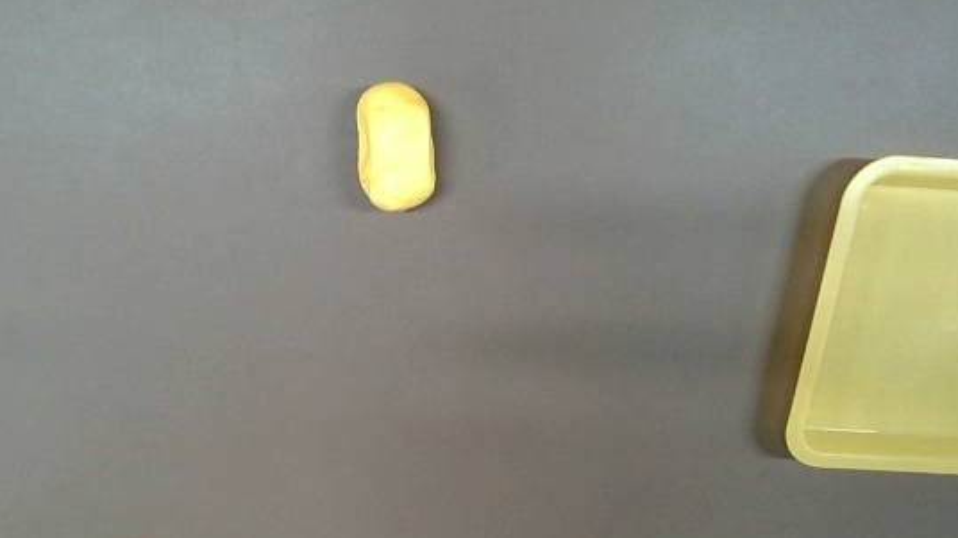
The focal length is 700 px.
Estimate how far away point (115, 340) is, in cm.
58.8
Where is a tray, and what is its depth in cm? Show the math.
Position in the image: (882, 444)
Opposite edges: (876, 161), (876, 469)
Size in pixels = 469 - 161 = 308 px
Real size ≈ 26.3 cm
Depth = focal length × real size / size in pixels = 700 × 26.3 / 308 = 59.8 cm
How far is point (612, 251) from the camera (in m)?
0.562
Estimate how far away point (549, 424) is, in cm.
60.4
